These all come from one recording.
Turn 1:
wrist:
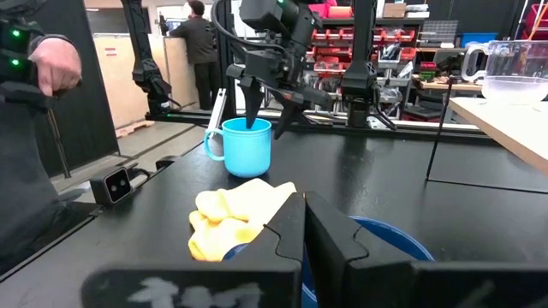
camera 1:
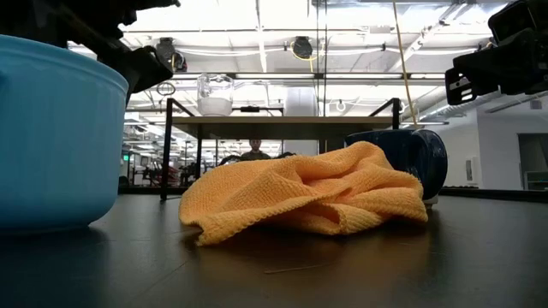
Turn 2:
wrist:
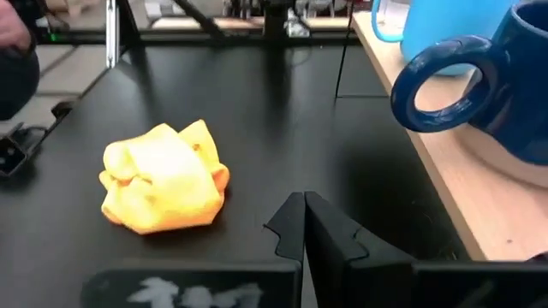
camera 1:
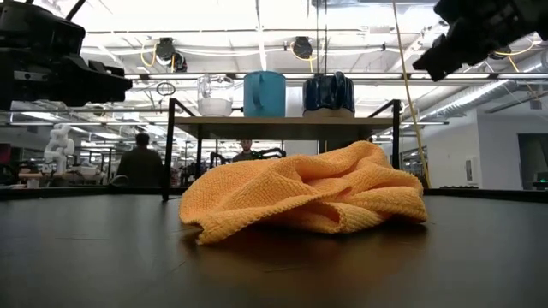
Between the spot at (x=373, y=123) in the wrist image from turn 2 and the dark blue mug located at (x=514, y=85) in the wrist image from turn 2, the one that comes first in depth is the dark blue mug located at (x=514, y=85) in the wrist image from turn 2.
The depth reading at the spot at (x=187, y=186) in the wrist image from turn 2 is 31.2 centimeters.
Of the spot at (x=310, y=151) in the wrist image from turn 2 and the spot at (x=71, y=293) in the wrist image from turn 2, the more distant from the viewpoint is the spot at (x=310, y=151) in the wrist image from turn 2.
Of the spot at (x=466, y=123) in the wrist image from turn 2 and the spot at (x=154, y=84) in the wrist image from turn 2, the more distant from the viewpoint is the spot at (x=154, y=84) in the wrist image from turn 2.
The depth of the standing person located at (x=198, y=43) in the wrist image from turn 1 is 332.5 centimeters.
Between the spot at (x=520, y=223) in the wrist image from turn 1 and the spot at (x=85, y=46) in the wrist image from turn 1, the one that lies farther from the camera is the spot at (x=85, y=46) in the wrist image from turn 1.
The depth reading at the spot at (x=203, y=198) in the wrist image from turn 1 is 41.2 centimeters.
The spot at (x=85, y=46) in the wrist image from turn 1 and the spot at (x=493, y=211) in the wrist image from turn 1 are 309.0 centimeters apart.
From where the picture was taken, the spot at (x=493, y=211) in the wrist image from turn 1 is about 40.8 centimeters away.
